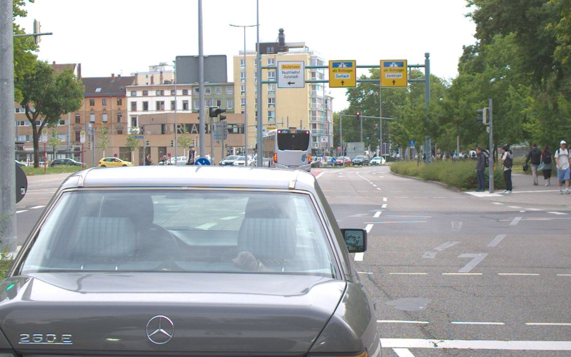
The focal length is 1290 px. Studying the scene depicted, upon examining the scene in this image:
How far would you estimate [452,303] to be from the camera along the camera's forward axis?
43.7ft

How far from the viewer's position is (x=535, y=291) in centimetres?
1453

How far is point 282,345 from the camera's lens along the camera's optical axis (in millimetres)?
4439

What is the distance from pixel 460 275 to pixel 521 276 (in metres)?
0.76

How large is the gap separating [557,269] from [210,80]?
1093 inches

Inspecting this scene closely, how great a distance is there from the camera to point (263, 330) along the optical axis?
4.46 m

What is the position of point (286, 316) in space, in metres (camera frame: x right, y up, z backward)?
(0.00, -0.48, -4.52)

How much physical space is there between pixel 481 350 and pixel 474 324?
1.58 meters

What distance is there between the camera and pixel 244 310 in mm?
4472

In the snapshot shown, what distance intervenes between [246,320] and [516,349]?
243 inches

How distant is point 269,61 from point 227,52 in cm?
3278

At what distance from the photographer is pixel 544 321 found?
12.0 metres

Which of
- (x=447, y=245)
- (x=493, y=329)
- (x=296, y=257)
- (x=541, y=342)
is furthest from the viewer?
(x=447, y=245)

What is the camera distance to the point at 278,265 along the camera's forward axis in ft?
17.8

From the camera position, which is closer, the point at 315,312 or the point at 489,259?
the point at 315,312

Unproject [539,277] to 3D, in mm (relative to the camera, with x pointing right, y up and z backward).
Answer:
(3175, -1225, -16184)

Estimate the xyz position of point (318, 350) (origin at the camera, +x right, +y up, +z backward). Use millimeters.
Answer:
(114, -590, -4440)

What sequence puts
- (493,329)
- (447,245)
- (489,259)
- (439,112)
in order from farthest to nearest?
(439,112) → (447,245) → (489,259) → (493,329)

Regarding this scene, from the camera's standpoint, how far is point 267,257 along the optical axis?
5.53 metres

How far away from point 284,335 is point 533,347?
632 centimetres

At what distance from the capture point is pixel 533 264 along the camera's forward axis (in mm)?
17905

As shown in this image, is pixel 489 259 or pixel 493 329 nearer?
pixel 493 329

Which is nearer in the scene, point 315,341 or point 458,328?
point 315,341
